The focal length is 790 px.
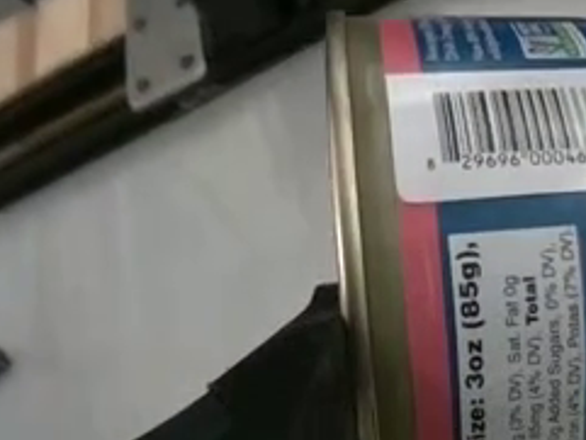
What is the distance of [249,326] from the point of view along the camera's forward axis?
1.199ft

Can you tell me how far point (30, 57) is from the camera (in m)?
0.57

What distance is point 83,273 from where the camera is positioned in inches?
17.36

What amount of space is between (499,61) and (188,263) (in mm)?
321

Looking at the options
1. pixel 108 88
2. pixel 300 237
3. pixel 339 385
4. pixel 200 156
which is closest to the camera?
pixel 339 385

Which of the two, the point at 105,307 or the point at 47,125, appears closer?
the point at 105,307

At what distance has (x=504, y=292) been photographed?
8.5 cm

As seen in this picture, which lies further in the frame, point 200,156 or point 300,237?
point 200,156

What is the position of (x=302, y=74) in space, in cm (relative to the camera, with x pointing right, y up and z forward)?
(0.7, 7.9, 43.2)

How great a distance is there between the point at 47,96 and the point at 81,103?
0.03 m

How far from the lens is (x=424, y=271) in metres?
0.09

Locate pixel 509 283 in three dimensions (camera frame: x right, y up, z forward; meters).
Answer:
(0.024, -0.007, 0.085)

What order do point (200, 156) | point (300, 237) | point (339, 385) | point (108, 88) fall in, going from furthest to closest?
1. point (108, 88)
2. point (200, 156)
3. point (300, 237)
4. point (339, 385)

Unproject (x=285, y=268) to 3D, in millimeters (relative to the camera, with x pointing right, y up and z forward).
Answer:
(-2, -22, 371)

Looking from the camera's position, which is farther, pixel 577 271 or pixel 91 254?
pixel 91 254

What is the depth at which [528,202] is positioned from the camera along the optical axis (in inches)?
3.37

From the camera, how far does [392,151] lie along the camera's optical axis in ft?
0.29

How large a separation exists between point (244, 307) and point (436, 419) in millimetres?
287

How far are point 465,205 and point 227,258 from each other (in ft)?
1.02

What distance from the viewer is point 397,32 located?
9.9 centimetres

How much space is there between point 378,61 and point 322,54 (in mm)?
344

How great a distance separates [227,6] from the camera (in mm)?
425
